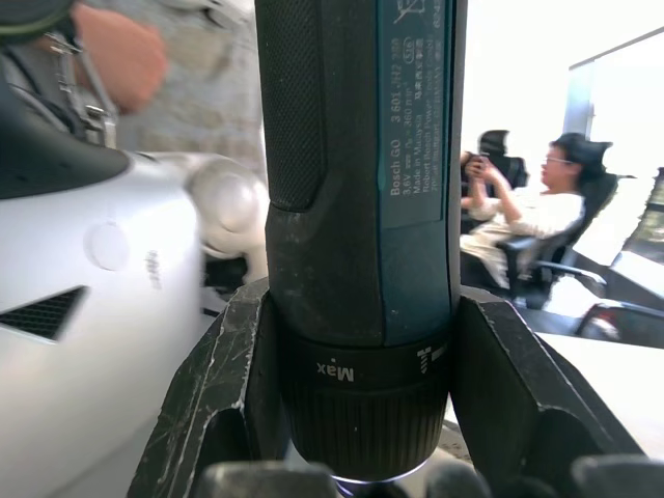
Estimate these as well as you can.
Please determine how far apart the point at 365,402 and the electric screwdriver at 358,206 are. Answer in millimetres. I'd say 38 mm.
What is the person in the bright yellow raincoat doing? Nobody is wearing a bright yellow raincoat; the seated person has on a pale, light-coloured top.
I want to know how far the electric screwdriver at 358,206 is from the camera. Answer in millimetres. Its depth is about 65 mm.
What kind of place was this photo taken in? It was taken in a bright indoor room that looks like an office or lab.
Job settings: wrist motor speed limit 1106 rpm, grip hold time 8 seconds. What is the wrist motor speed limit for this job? The wrist motor speed limit is 1106 rpm.
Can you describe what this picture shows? A black gripper holds a dark Bosch Go power tool close to the camera, with white machinery on the left and a person sitting in an office chair in the background on the right.
